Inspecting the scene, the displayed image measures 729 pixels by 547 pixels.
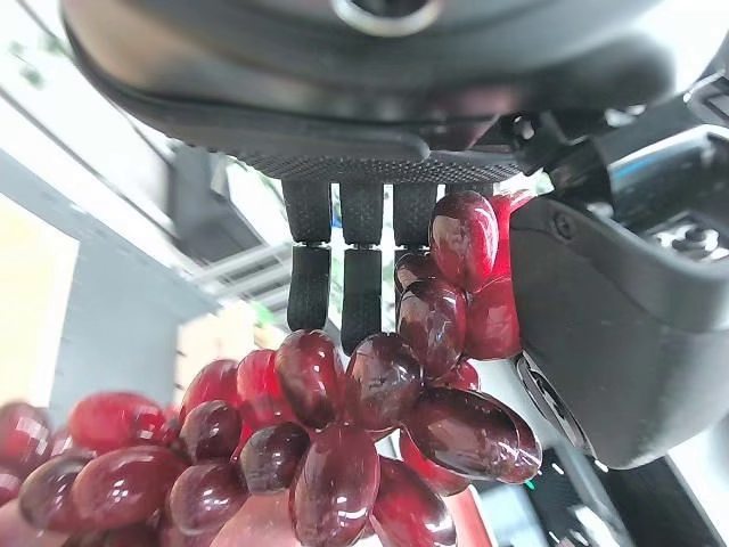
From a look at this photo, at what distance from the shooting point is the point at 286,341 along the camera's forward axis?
9.8cm

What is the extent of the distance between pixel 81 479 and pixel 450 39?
0.116 metres

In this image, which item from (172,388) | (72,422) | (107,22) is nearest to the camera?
(107,22)

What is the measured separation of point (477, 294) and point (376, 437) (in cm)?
4.6

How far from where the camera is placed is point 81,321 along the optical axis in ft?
1.549

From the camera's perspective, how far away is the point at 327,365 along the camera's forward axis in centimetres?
9.1

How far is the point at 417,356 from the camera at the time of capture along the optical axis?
8.9cm

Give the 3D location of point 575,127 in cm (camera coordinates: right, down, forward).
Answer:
(3.0, -2.4, 5.4)

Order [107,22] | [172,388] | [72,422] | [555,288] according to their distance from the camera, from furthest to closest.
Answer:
1. [172,388]
2. [72,422]
3. [555,288]
4. [107,22]

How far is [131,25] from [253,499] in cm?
11.5

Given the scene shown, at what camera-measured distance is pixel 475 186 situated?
99 mm

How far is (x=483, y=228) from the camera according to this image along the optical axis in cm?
9.3

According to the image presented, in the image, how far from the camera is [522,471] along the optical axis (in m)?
0.084

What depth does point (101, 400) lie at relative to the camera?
93mm

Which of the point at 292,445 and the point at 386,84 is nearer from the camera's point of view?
the point at 386,84

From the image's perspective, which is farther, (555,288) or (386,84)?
(555,288)

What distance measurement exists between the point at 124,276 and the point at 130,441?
61.5cm

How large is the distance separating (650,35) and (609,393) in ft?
0.184

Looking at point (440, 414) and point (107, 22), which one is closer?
point (107, 22)

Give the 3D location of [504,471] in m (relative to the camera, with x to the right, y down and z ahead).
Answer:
(0.029, 0.044, 0.082)

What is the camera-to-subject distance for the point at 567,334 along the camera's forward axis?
70 millimetres

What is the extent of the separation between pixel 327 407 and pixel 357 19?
0.257 ft

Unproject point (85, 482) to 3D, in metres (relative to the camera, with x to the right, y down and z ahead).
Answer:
(-0.070, 0.046, 0.080)
